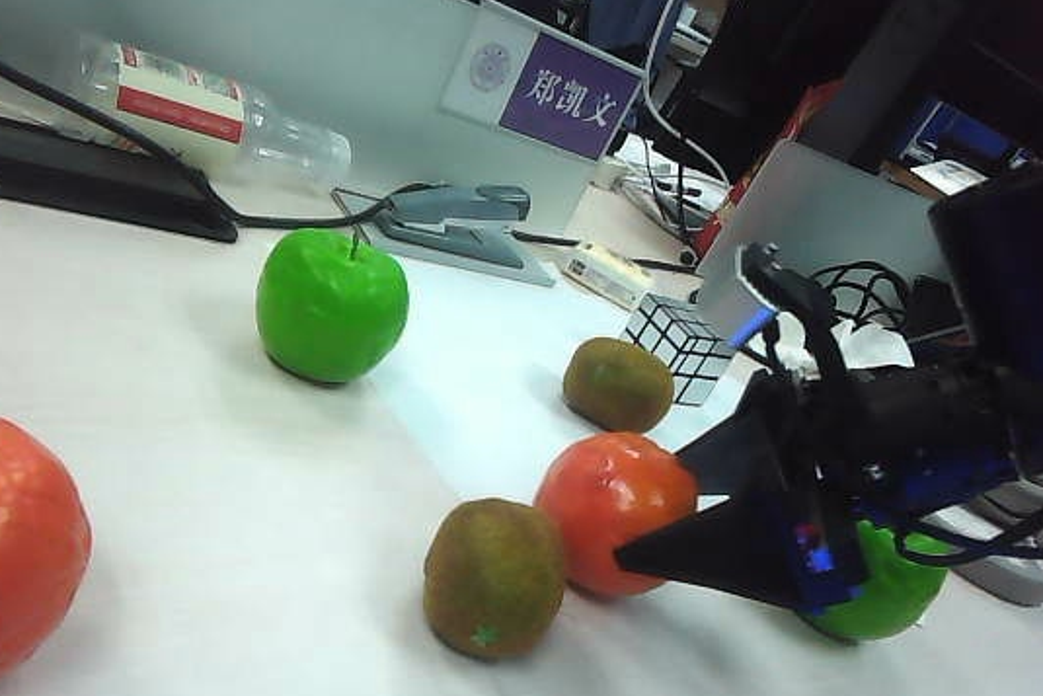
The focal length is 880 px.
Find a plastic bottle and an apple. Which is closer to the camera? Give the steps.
Plastic bottle: pixel (219, 123), depth ≈ 59.7 cm
Apple: pixel (332, 293), depth ≈ 43.7 cm
Depths: 43.7 < 59.7
Answer: apple
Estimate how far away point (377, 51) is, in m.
0.676
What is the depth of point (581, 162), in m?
0.821
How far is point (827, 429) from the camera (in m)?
0.362
